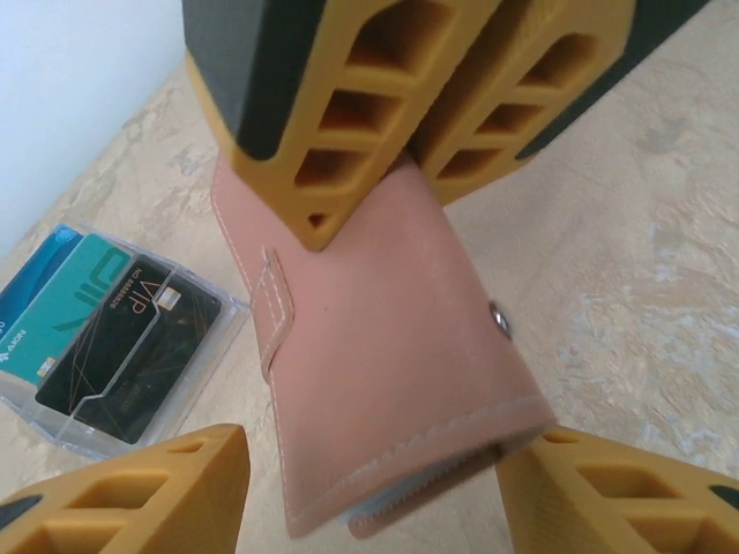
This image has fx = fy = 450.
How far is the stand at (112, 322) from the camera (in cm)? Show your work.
Actual size ≈ 10.3 cm
Endpoints: (45, 433), (154, 253)
Apparent size = √((154 - 45)² + (433 - 253)²) = 210 px
Depth = focal length × actual size / apparent size = 450 × 10.3 / 210 = 22.1 cm
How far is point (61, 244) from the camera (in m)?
0.276
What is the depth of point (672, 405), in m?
0.146
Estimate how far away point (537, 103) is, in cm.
6.7
